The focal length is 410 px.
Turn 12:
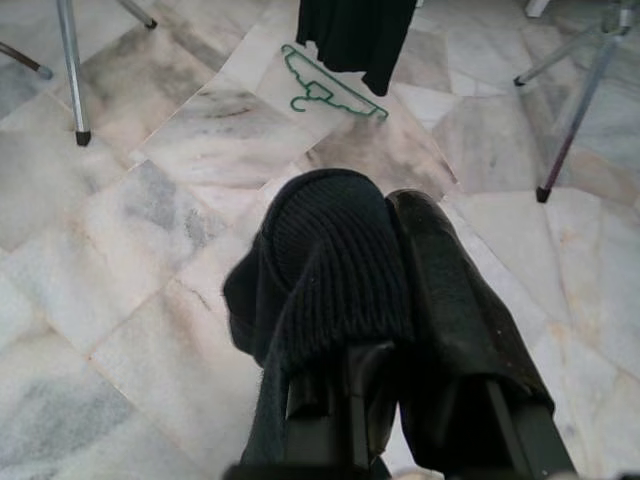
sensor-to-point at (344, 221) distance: 68 mm
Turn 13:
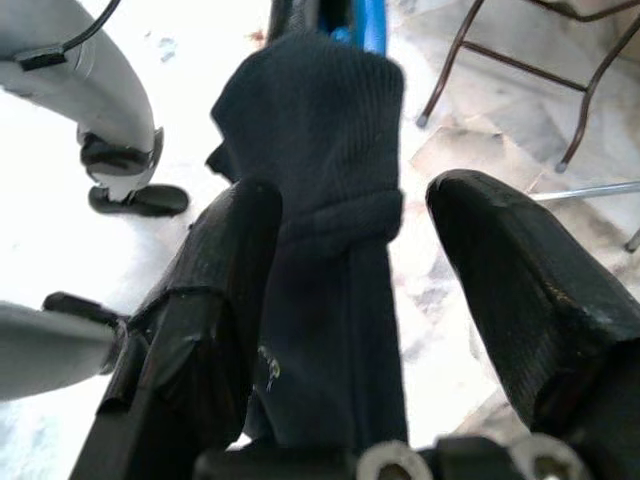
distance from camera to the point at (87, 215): 811 mm
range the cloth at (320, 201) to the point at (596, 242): 1213 mm
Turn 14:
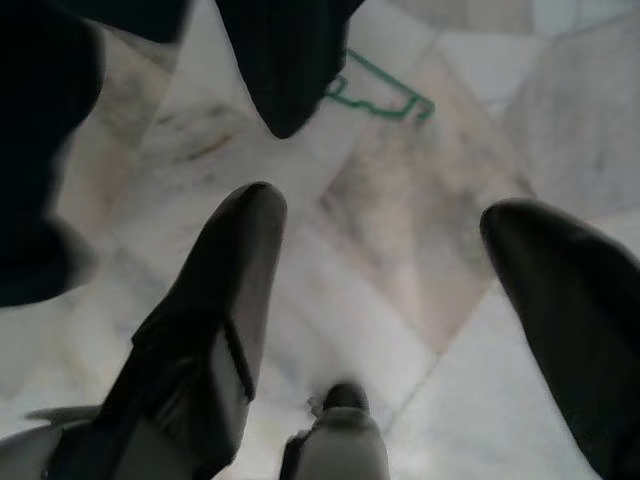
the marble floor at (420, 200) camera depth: 661 mm
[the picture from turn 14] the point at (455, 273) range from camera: 645 mm
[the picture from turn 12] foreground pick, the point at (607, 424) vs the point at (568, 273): the point at (607, 424)
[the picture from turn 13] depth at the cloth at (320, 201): 101 mm
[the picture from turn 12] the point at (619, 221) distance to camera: 941 mm
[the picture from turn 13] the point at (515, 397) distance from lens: 68 mm
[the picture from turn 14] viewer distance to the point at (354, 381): 630 mm
